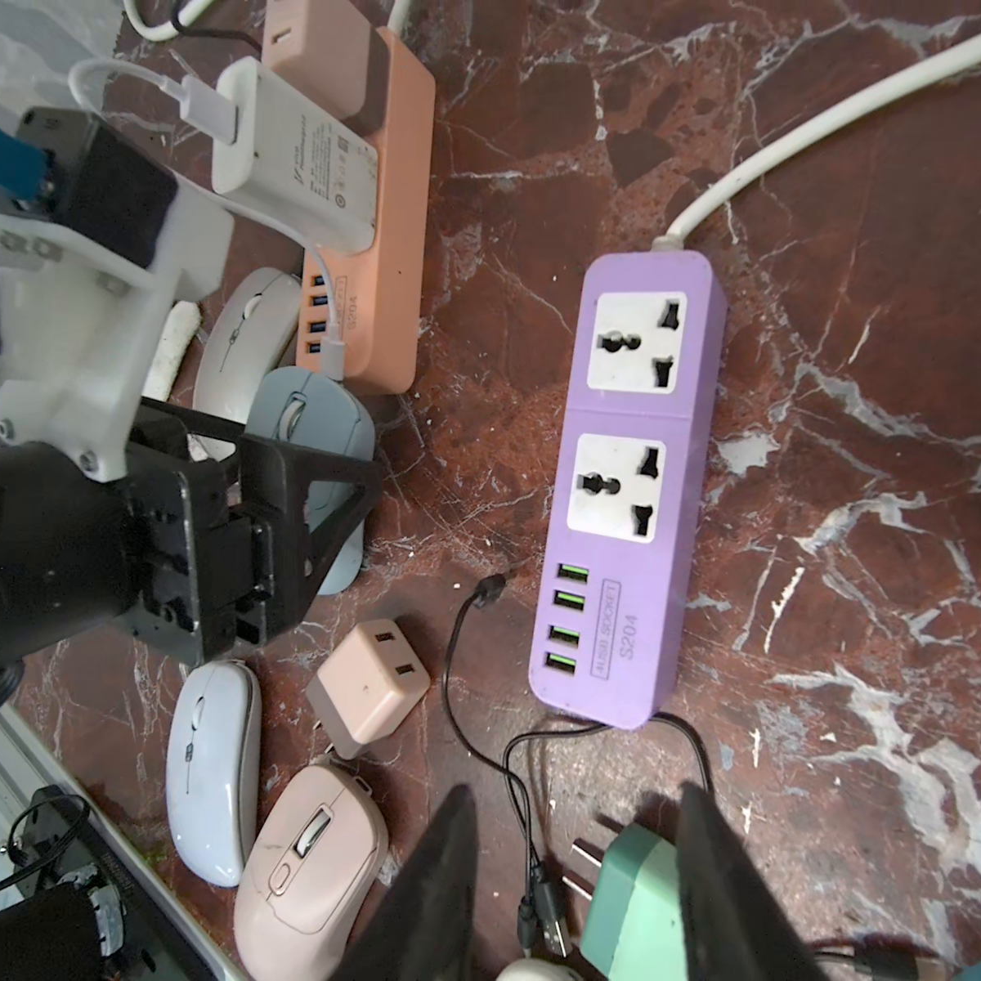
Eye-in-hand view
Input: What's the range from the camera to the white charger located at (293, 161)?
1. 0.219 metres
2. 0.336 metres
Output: 1. 0.219 metres
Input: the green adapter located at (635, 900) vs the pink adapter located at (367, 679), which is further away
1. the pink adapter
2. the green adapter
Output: 1. the pink adapter
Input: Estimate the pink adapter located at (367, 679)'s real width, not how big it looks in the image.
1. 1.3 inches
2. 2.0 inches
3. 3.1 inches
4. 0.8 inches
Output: 2. 2.0 inches
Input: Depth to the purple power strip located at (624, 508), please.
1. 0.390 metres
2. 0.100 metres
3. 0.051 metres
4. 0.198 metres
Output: 4. 0.198 metres
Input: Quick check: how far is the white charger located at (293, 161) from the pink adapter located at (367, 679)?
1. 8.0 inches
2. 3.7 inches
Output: 1. 8.0 inches
